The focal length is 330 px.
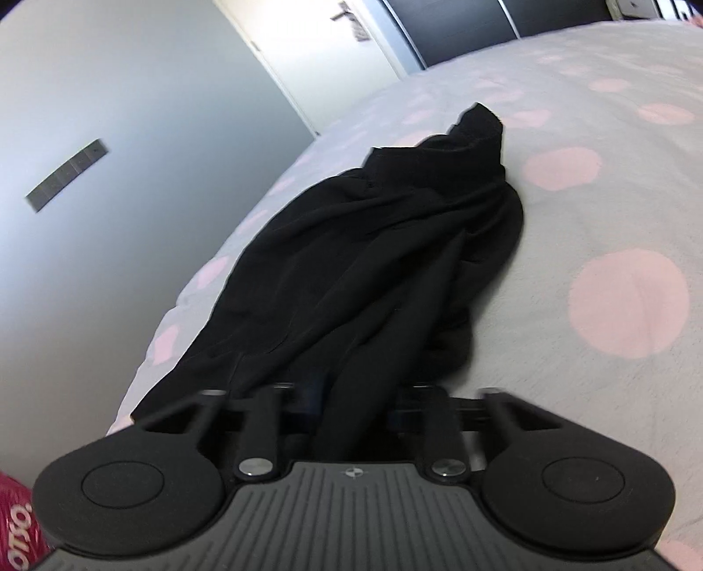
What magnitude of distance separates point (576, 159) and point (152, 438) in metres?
0.312

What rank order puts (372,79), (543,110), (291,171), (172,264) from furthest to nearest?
(372,79) > (172,264) > (291,171) > (543,110)

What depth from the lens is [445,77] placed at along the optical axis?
681 millimetres

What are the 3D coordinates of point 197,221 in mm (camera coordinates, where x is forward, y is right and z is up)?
(1274, -708, 303)

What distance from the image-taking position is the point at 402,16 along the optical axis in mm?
1416

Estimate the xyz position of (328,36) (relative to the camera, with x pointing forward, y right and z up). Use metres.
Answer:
(1.546, -0.188, 1.568)

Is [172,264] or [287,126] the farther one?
[287,126]

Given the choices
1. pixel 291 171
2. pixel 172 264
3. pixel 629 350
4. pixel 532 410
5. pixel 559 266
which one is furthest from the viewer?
pixel 172 264

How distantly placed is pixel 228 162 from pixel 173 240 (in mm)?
529

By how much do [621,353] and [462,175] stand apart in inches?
5.39

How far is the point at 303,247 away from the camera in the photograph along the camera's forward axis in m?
0.225

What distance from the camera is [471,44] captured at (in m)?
1.440

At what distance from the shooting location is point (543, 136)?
26.1 cm

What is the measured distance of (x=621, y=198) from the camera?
6.30 inches

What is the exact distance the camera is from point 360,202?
19.9 centimetres

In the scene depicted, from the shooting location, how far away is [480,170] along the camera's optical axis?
188mm

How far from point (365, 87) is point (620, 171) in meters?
2.002

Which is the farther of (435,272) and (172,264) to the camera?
(172,264)

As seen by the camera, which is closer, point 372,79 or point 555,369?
point 555,369

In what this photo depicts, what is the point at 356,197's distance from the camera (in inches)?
8.11

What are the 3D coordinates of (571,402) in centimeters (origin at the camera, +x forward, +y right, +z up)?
(10.8, 8.8, -4.7)

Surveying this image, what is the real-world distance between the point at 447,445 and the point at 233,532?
0.158 ft

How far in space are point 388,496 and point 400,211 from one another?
0.161m
